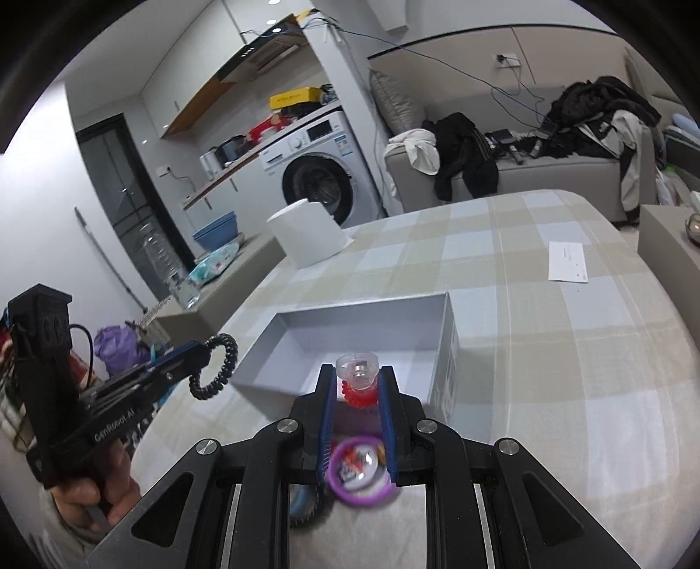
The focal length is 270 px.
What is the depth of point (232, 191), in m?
1.726
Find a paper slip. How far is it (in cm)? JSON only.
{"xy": [567, 261], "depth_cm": 24.7}
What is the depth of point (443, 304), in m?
0.203
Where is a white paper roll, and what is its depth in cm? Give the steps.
Location: (309, 236)
Edge pixels: (283, 249), (330, 216)
Apparent size = √((330 − 283)² + (249 − 216)²) = 57 px
True size ≈ 11.7 cm
Depth = focal length × true size ÷ apparent size = 270 × 11.7 ÷ 57 = 55.4 cm
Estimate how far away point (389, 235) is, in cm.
50.3
